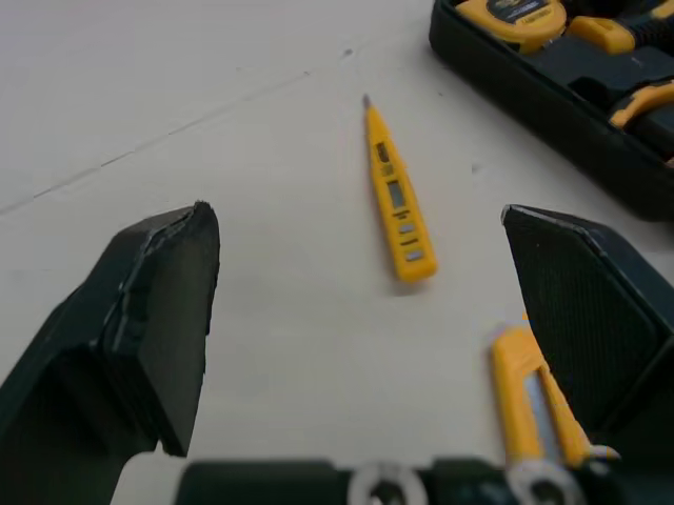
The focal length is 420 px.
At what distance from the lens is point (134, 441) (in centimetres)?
6.4

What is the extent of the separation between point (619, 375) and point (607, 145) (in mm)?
212

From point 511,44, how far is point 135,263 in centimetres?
29.8

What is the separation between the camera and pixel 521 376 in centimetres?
17.6

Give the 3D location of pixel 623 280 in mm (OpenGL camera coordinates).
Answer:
(43, -4, -61)

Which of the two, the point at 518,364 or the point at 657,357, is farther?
the point at 518,364

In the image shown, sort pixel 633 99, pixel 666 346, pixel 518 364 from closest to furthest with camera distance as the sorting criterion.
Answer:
1. pixel 666 346
2. pixel 518 364
3. pixel 633 99

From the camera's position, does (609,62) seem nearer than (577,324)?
No

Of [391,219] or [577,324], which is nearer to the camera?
[577,324]

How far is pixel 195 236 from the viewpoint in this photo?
80mm

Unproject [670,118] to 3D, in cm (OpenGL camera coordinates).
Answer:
(20.1, 8.1, -24.6)

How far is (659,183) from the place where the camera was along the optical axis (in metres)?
0.21

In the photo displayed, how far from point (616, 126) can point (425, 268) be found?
0.14m

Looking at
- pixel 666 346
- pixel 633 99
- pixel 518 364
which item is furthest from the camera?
pixel 633 99

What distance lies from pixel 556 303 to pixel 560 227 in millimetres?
14

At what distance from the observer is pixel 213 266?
94mm

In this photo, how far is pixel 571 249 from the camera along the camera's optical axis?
7.1 centimetres

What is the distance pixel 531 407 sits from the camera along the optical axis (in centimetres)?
16.9

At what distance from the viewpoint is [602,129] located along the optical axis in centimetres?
22.7

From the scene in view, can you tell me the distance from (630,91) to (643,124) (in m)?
0.03

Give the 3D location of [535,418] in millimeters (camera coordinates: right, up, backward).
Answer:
(81, -68, -167)

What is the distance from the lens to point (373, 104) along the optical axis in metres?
0.28

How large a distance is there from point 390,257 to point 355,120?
111 millimetres
